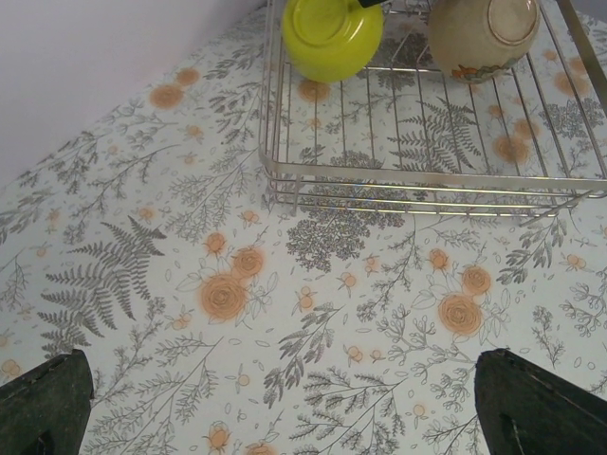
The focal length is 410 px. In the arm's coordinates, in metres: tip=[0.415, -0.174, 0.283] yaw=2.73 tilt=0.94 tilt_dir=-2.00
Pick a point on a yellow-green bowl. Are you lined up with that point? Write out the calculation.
Yellow-green bowl: pixel (331, 27)
Going straight down, the gripper lands at: (276, 429)
Error right in the image ~ 0.059 m
Error up in the image ~ 0.363 m
Image right, in the arm's axes = (cos(yaw), sin(yaw)) = (cos(2.73), sin(2.73)) = (-0.916, 0.400)
Image up, in the arm's axes = (-sin(yaw), cos(yaw)) = (-0.400, -0.916)
Move = error right * image right + error up * image up = 0.059 * (-0.916, 0.400) + 0.363 * (-0.400, -0.916) = (-0.199, -0.309) m
Target = tip + move = (0.415, -0.174) + (-0.199, -0.309) = (0.216, -0.483) m
Length of the move = sqrt((-0.199)**2 + (-0.309)**2) = 0.368 m
Lined up (within 0.02 m)? 0.368 >= 0.02, so no
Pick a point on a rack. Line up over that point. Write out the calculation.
Rack: pixel (403, 141)
Going straight down, the gripper lands at: (276, 429)
Error right in the image ~ 0.148 m
Error up in the image ~ 0.296 m
Image right, in the arm's axes = (cos(yaw), sin(yaw)) = (cos(2.73), sin(2.73)) = (-0.916, 0.400)
Image up, in the arm's axes = (-sin(yaw), cos(yaw)) = (-0.400, -0.916)
Move = error right * image right + error up * image up = 0.148 * (-0.916, 0.400) + 0.296 * (-0.400, -0.916) = (-0.254, -0.212) m
Target = tip + move = (0.415, -0.174) + (-0.254, -0.212) = (0.161, -0.386) m
Length of the move = sqrt((-0.254)**2 + (-0.212)**2) = 0.331 m
Lined up before moving (within 0.02 m)? 0.331 >= 0.02, so no
